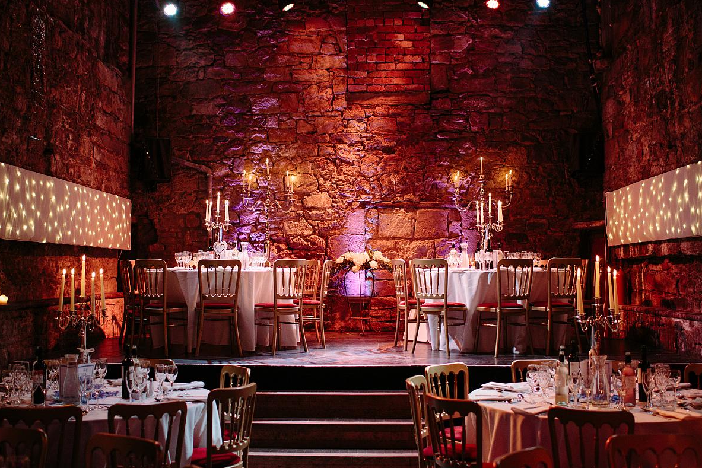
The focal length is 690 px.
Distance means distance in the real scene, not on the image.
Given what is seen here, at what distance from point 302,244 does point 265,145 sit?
1.51 m

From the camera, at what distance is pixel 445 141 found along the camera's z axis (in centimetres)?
978

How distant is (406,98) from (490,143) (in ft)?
4.37

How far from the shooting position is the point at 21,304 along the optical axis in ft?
21.3

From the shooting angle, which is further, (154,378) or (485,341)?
(485,341)

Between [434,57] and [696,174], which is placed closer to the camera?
[696,174]

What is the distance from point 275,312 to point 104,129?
3800mm

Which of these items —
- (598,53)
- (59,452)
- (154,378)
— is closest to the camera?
(59,452)

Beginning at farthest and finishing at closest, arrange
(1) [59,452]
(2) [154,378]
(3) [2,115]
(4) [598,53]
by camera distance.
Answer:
(4) [598,53] → (3) [2,115] → (2) [154,378] → (1) [59,452]

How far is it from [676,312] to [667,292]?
2.20ft

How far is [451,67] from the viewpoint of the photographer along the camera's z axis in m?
9.80

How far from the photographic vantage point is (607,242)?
9.07 meters

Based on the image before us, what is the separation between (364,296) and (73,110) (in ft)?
14.4

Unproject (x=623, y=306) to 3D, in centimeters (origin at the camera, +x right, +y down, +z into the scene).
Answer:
(338, 90, 858)

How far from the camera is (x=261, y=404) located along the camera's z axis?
18.6 ft

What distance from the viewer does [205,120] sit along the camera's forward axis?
988 cm

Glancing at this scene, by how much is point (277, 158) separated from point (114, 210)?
2332 millimetres

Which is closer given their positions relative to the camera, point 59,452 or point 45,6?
point 59,452

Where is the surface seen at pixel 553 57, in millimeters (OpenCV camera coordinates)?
(2844, -2478, 9750)

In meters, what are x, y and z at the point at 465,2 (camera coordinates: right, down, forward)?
(1.62, -3.28, 9.85)

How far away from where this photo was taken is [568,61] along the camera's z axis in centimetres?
974

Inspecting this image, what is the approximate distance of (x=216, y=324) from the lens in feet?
23.5

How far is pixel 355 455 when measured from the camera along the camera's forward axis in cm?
510
